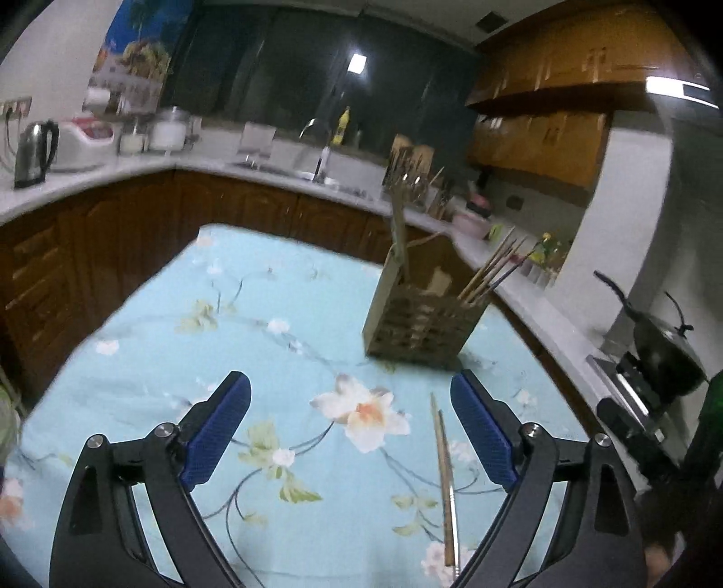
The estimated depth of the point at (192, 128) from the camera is 1.5 meters.
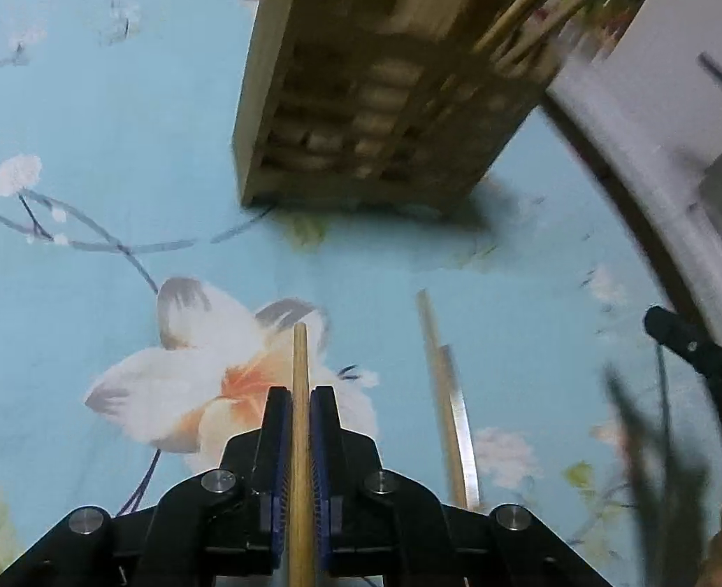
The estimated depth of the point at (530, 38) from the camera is 0.2 meters.
